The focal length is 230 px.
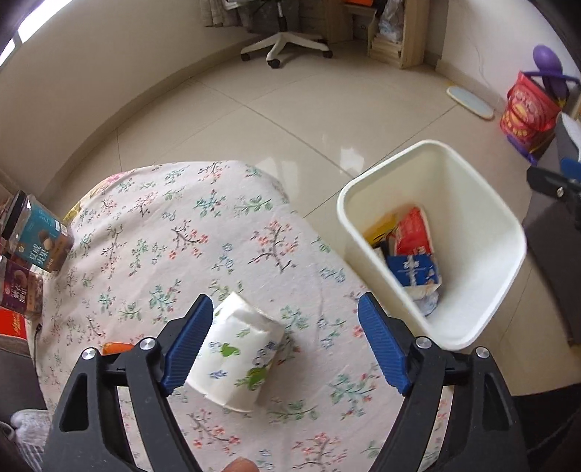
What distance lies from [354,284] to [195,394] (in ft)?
0.623

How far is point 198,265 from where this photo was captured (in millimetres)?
227

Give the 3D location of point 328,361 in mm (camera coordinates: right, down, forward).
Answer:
(33, 107, 172)

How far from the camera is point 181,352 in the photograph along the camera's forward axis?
70mm

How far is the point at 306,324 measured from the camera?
189mm

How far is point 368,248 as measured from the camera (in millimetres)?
208

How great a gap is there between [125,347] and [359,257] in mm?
275

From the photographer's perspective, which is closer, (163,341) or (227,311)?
(163,341)

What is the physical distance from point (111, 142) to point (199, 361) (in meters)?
1.431

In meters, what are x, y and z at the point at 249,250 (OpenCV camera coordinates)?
(-0.042, 0.014, 0.228)

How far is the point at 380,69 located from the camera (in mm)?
889

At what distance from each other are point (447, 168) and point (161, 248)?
1.352 ft

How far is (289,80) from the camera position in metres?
0.879

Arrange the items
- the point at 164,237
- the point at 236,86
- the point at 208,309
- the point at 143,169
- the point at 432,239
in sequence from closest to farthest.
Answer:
the point at 208,309 < the point at 164,237 < the point at 143,169 < the point at 432,239 < the point at 236,86

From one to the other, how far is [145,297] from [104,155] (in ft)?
4.021

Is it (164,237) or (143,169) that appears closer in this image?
(164,237)

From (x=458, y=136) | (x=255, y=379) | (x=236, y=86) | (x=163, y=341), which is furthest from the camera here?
(x=236, y=86)

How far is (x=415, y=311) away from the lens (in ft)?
0.577

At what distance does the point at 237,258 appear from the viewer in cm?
22.5

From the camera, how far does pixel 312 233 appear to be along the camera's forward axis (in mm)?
231

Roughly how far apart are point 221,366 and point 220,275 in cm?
10.0

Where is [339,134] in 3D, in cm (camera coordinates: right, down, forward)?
(15.6, -32.4, 66.5)

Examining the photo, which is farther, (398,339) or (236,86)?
(236,86)
